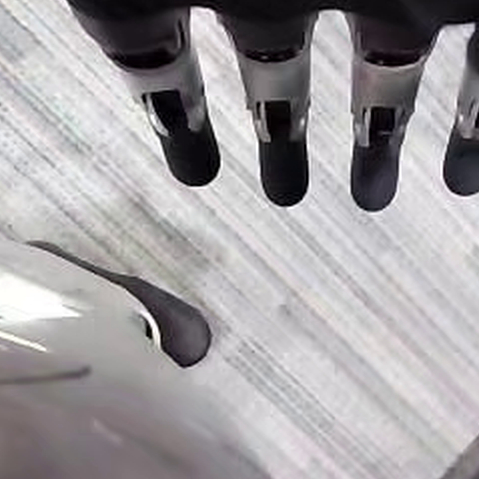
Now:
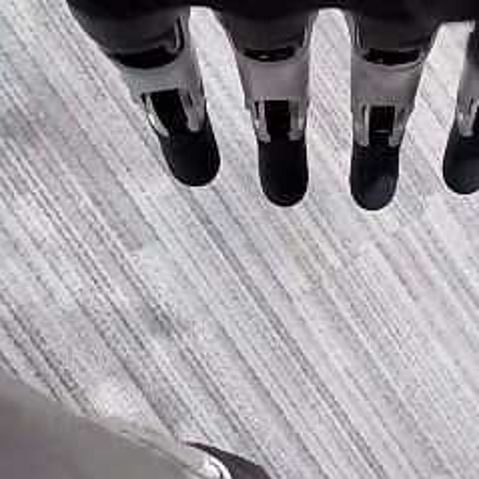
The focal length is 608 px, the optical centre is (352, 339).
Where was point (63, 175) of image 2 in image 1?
out of view
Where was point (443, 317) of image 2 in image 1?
hidden
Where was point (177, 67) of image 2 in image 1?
on the gripper
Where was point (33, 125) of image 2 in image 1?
out of view
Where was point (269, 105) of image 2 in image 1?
on the gripper
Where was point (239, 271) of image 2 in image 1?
hidden
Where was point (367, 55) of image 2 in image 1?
on the gripper
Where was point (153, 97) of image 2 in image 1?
on the gripper
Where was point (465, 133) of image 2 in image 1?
on the gripper
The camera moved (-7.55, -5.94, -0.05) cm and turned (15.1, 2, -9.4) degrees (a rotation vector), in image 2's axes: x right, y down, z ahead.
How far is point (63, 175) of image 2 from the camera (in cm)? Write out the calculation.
Same point in image 1: out of view, so can't triangulate
Estimated depth ≈ 57.2 cm
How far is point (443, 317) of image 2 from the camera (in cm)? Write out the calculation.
Same point in image 1: hidden, so can't triangulate
Estimated depth ≈ 66.7 cm
